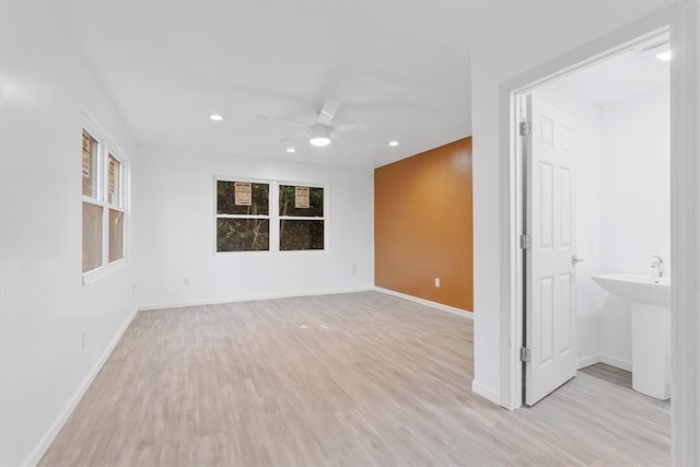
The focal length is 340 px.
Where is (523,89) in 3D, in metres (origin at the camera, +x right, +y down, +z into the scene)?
(1.08, -0.90, 2.11)

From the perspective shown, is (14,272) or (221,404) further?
(221,404)

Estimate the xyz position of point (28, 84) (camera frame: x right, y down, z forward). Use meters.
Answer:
(-1.63, -0.75, 1.71)

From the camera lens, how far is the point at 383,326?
425 centimetres

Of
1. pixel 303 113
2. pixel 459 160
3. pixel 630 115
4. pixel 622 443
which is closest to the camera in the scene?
pixel 622 443

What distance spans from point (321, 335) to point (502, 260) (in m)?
2.35

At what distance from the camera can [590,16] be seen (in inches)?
67.0

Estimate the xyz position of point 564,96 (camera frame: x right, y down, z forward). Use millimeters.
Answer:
(1777, -1131, 2785)

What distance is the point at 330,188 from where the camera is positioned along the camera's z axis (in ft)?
21.8

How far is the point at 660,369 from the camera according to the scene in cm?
232

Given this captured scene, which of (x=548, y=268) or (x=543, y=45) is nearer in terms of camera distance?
(x=543, y=45)

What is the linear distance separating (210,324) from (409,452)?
336cm

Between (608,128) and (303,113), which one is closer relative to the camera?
(608,128)

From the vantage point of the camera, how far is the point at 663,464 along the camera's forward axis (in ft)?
5.47

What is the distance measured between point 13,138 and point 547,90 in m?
3.31

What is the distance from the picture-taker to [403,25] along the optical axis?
2215mm

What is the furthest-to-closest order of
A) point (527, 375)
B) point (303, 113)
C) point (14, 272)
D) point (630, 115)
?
point (303, 113)
point (630, 115)
point (527, 375)
point (14, 272)

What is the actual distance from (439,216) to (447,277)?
963mm

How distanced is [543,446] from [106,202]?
4190 millimetres

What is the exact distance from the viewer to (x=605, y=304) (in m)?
2.97

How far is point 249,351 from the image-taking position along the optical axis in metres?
3.34

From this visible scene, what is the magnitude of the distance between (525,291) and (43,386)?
2.91 metres

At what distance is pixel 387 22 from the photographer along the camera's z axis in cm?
218
